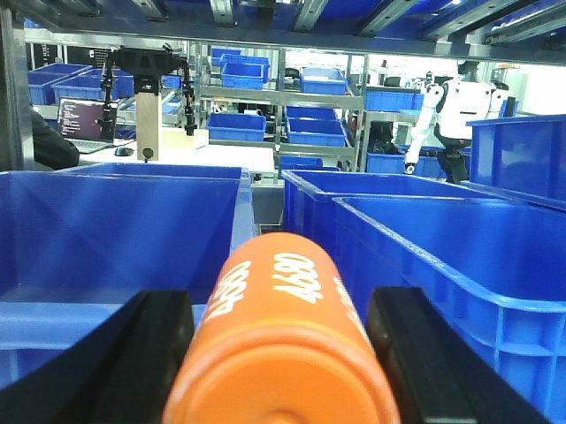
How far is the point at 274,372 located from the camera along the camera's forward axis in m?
0.080

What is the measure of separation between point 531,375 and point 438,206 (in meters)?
0.431

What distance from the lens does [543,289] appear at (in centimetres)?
63.1

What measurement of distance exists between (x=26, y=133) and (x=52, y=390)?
0.900 meters

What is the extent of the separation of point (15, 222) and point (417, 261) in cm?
53.4

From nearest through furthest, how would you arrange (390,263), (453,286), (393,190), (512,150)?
(453,286) → (390,263) → (512,150) → (393,190)

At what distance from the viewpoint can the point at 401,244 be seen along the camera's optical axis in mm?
382

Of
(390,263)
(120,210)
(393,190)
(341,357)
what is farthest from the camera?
(393,190)

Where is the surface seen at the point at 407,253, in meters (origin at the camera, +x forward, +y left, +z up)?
(0.370, -0.110, -0.052)

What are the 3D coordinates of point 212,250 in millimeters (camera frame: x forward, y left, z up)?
(641, 93, -86)

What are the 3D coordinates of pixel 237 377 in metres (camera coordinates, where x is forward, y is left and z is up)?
(0.080, 0.007, -0.034)

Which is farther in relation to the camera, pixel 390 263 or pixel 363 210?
pixel 363 210

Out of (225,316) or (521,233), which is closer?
(225,316)

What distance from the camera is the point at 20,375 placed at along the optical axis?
204 mm

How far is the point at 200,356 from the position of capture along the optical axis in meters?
0.085

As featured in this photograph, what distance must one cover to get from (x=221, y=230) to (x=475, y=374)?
57.4 centimetres

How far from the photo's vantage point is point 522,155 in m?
0.911

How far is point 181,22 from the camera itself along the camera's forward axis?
94.2cm

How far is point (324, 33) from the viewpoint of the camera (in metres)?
0.978

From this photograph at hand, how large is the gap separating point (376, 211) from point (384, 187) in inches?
18.64

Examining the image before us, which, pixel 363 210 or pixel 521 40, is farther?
pixel 521 40

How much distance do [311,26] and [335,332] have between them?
91.9 cm

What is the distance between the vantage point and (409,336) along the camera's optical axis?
8.9 centimetres
